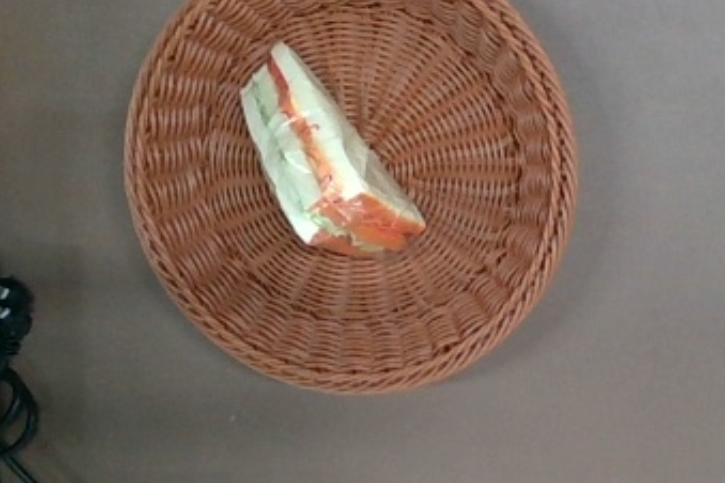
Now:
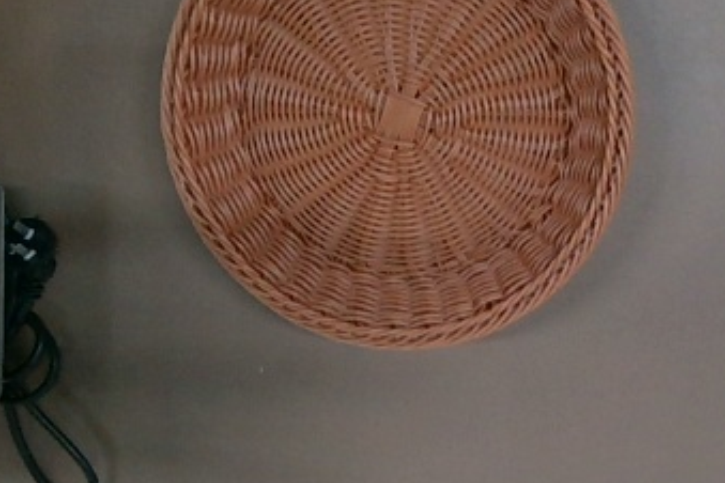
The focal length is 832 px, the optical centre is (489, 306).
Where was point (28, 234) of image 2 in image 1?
[3, 293]
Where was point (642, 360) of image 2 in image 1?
[604, 396]
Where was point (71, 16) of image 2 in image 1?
[41, 85]
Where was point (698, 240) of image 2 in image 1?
[651, 277]
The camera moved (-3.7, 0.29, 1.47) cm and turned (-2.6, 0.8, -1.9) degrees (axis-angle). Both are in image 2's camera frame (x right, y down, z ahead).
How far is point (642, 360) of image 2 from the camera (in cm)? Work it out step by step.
In image 1: (604, 396)
Lens distortion: small
Without the rotation = (604, 396) rotated by (2.6, -0.8, 1.9) degrees = (589, 361)
Shift in x = 589 - 642 = -53 px
Pixels from centre = 589 - 489 = 100 px
Depth = (focal length * move right - pixels from centre * move ahead) / shift = (832 * (-3.7) - 100 * 1.47) / (-53) = (-3078.4 - 147) / (-53) = -3225.4 / (-53) = 60.9 cm
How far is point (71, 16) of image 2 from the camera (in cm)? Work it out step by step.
In image 1: (41, 85)
Lens distortion: small
Without the rotation = (41, 85) rotated by (2.6, -0.8, 1.9) degrees = (28, 27)
Shift in x = 28 - 71 = -43 px
Pixels from centre = 28 - 489 = -461 px
Depth = (focal length * move right - pixels from centre * move ahead) / shift = (832 * (-3.7) - (-461) * 1.47) / (-43) = (-3078.4 - (-677.67)) / (-43) = -2400.73 / (-43) = 55.8 cm
